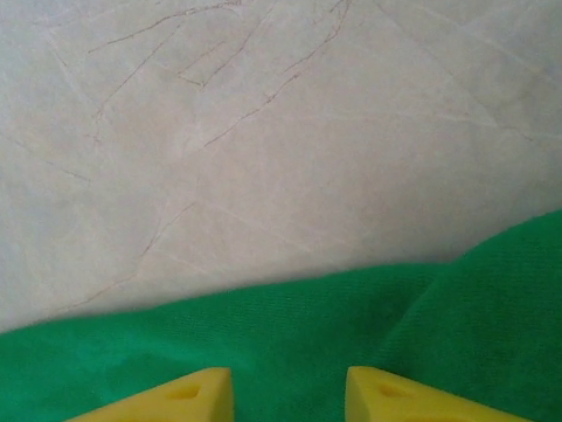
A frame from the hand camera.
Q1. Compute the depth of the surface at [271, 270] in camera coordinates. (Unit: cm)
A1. Roughly 12.2 centimetres.

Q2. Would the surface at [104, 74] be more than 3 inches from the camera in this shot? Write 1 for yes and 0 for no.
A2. 1

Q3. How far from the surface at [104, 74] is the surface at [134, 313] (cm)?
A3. Roughly 7.5 centimetres.

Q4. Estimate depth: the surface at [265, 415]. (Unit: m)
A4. Roughly 0.123 metres.

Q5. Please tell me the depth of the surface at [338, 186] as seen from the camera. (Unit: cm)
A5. Roughly 10.6 centimetres.

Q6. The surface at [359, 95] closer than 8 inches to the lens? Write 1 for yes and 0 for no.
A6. 1

